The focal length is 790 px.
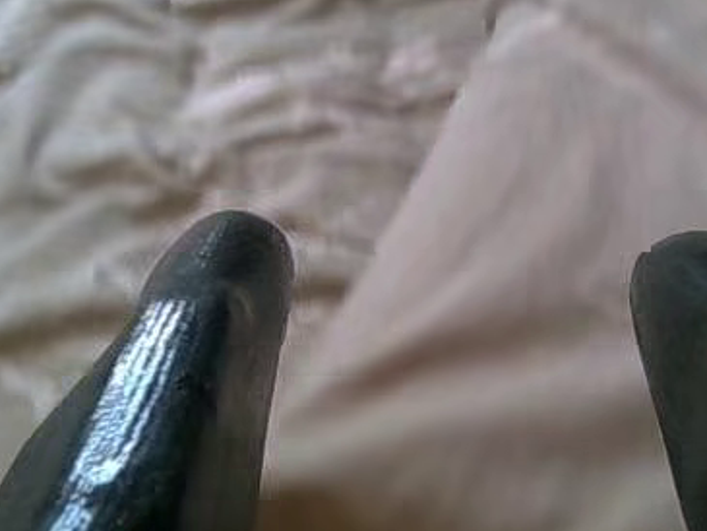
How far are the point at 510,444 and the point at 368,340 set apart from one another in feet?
0.21

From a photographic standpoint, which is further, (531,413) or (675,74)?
(675,74)

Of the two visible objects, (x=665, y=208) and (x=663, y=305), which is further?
(x=665, y=208)

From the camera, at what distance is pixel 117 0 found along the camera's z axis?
61.6cm

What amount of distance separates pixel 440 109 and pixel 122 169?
20.9 centimetres

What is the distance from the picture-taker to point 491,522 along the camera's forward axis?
22.2 cm

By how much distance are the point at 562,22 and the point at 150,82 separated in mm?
291

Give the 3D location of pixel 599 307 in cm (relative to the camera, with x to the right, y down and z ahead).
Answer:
(8.3, 1.4, 26.0)

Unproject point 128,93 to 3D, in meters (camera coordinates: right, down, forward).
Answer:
(-0.152, -0.117, 0.538)

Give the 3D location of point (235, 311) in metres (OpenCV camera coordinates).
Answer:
(-0.011, 0.004, 0.076)

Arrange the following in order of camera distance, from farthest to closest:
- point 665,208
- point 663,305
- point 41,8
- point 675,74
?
point 41,8 > point 675,74 > point 665,208 > point 663,305

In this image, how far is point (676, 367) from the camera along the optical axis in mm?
90

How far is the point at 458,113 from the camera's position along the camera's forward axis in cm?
38.9

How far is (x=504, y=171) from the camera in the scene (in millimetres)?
321

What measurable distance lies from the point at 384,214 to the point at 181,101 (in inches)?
6.87

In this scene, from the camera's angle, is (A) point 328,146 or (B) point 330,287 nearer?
(B) point 330,287

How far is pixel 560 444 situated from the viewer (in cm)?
22.9

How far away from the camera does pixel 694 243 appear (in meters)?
0.09

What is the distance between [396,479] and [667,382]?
0.15 metres

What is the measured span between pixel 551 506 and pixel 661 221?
12.2 cm

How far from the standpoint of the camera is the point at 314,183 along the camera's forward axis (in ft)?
1.56

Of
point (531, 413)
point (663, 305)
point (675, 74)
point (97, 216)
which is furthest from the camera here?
point (97, 216)

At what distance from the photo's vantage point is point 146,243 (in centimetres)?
44.2
